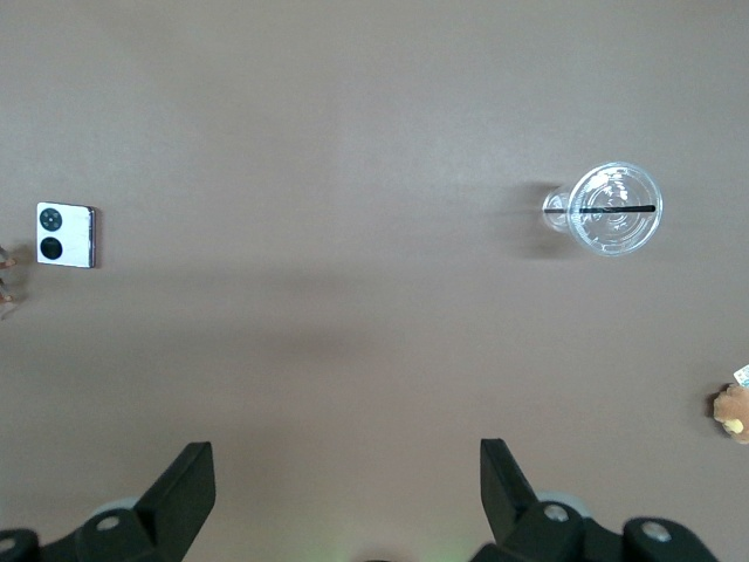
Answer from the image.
Q: What's the phone near [66, 227]'s width?
A: 79 mm
Q: From this vantage point, how far off is the phone near [66, 227]?
A: 622 mm
